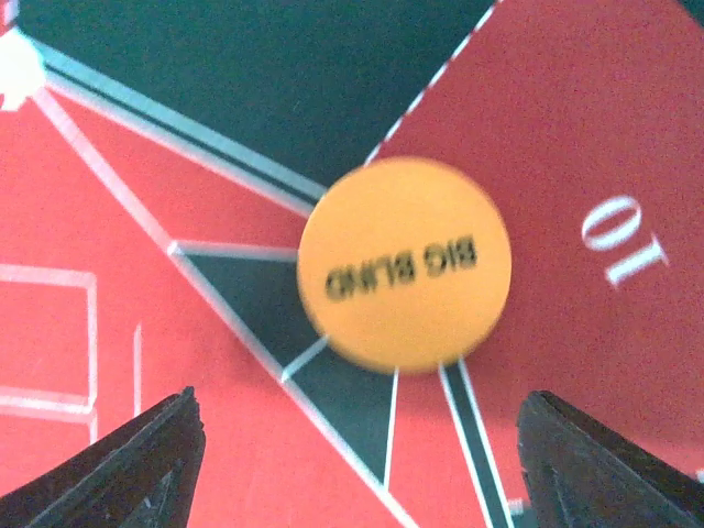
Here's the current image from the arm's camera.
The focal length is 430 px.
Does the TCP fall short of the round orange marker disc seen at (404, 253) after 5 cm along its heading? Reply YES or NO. NO
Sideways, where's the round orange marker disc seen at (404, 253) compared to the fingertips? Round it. Right 1 cm
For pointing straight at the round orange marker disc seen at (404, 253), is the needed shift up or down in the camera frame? Up
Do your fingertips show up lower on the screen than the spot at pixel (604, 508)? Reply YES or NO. NO
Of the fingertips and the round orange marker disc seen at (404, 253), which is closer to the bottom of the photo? The fingertips
